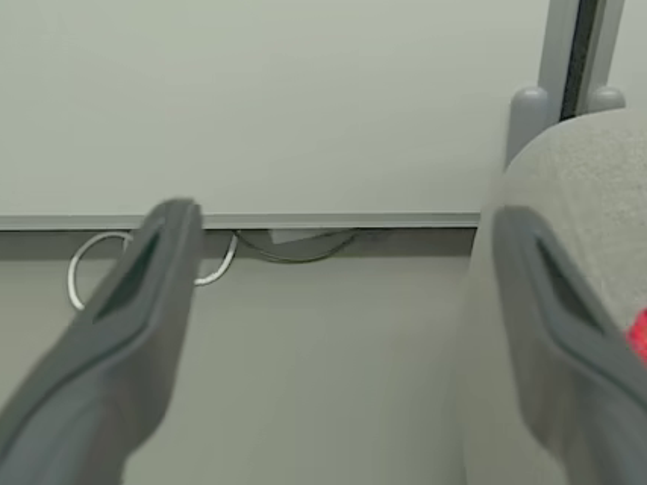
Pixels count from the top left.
i need the depth for the surface at 555,73
[millimetres] Just the number.
750
please estimate depth for the surface at 556,76
[millimetres] Just the number.
752
Camera distance of the surface at 252,399, in millimetres? Just the number.
748
